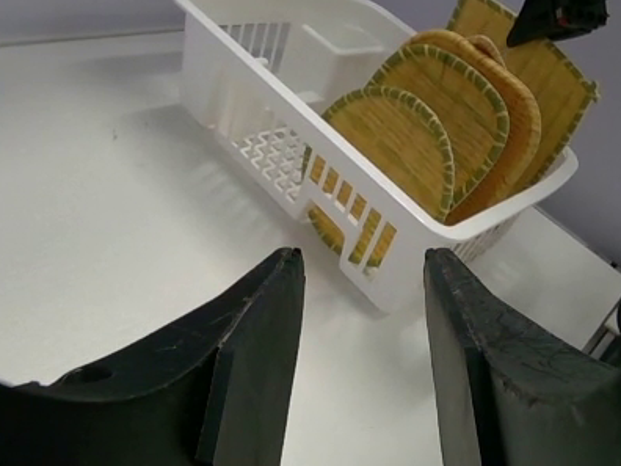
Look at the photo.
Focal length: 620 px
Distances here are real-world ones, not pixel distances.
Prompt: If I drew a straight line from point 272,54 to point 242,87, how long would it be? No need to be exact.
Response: About 0.13 metres.

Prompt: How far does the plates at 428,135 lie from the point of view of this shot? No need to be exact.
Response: Its depth is about 0.58 metres.

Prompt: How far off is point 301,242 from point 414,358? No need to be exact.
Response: Close to 0.17 metres.

